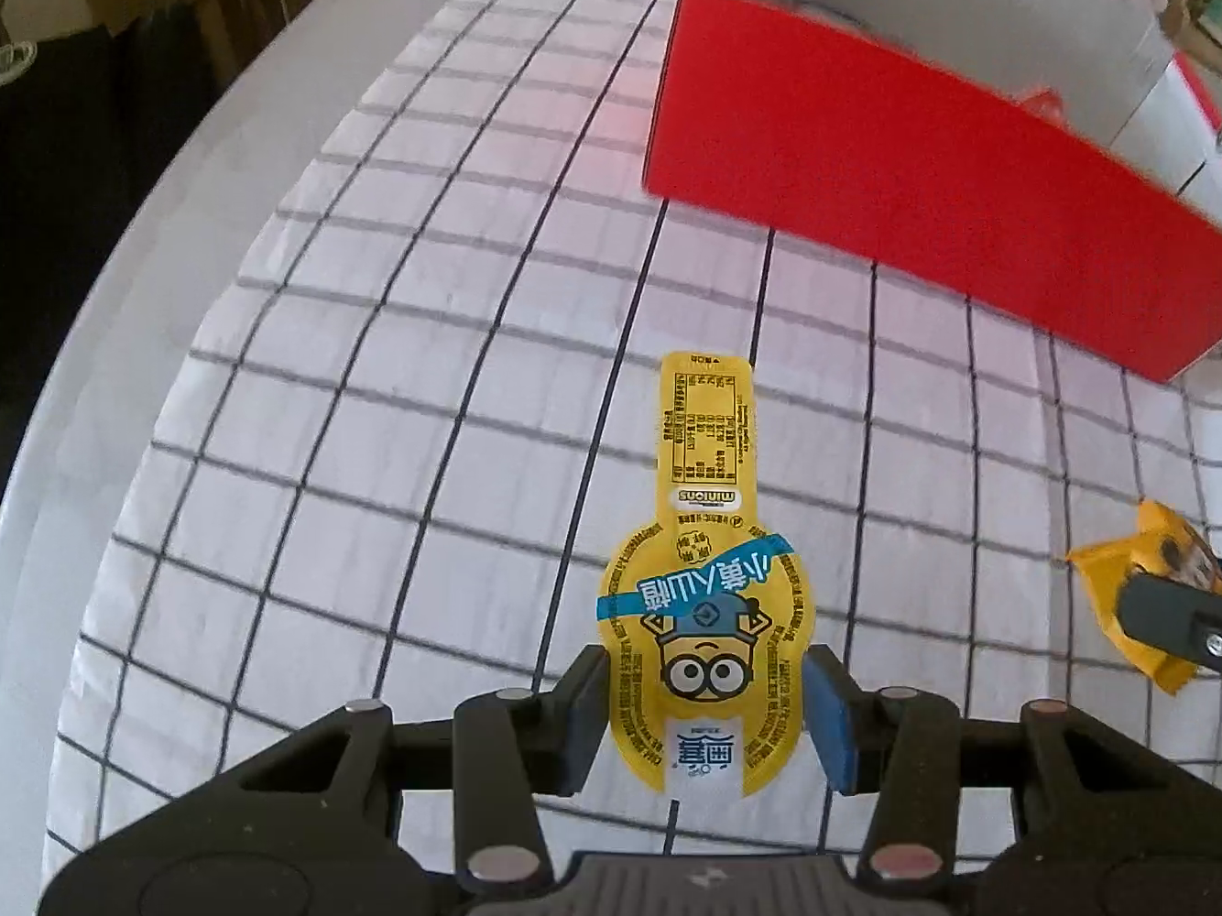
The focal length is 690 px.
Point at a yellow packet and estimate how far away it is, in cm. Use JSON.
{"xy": [705, 608], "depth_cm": 15.1}
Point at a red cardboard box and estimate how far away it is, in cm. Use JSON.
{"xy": [838, 29], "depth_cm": 17.5}
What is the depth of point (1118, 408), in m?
0.281
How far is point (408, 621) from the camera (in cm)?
19.1
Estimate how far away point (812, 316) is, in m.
0.261
